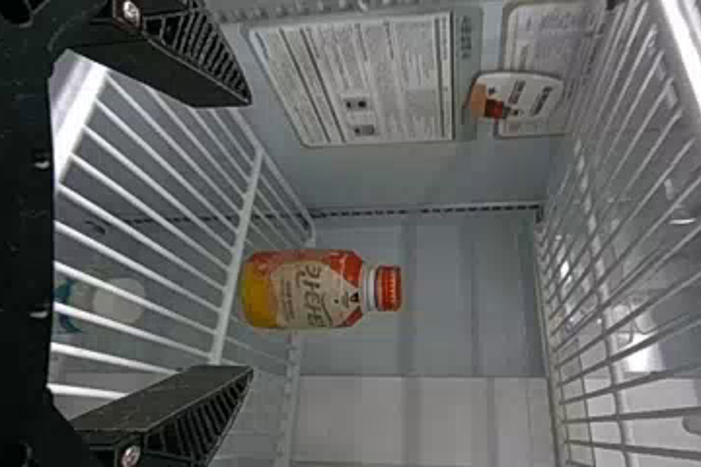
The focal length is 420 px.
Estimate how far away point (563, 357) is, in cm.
40.4
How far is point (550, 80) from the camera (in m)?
0.313
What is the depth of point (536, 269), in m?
0.488
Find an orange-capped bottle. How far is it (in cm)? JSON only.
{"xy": [310, 290], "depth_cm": 33.0}
